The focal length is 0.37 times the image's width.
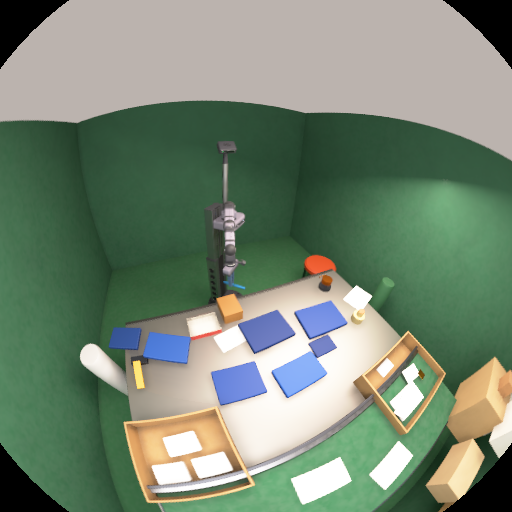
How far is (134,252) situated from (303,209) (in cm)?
302.3

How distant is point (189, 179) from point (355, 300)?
2.58 m

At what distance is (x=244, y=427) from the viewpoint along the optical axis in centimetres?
72.3

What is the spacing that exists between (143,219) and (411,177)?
3.51 meters

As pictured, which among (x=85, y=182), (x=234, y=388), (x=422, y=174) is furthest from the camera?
(x=85, y=182)

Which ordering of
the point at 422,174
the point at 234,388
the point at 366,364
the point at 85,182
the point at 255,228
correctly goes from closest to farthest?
the point at 234,388 → the point at 366,364 → the point at 422,174 → the point at 85,182 → the point at 255,228

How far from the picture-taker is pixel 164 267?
285.4cm

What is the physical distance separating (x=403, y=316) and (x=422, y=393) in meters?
1.29

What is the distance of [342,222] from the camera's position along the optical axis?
253.7cm

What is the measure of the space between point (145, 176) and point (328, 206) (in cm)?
272.1

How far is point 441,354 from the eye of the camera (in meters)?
1.22

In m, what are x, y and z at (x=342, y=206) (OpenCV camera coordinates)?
(1.230, -0.704, 2.466)

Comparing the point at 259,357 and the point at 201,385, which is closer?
the point at 201,385

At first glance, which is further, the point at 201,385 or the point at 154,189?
the point at 154,189

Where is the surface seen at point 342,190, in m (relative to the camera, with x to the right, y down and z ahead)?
(1.215, -0.920, 2.389)

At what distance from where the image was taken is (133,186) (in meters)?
2.17

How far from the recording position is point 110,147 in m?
1.72

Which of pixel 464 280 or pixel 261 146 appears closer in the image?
pixel 464 280

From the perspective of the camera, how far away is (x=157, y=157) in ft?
6.95

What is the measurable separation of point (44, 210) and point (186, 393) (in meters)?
1.96

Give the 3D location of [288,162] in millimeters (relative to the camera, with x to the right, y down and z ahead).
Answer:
(557, -1604, 2978)

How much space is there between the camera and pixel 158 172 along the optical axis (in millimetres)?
2241

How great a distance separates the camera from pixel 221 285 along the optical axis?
2137 millimetres
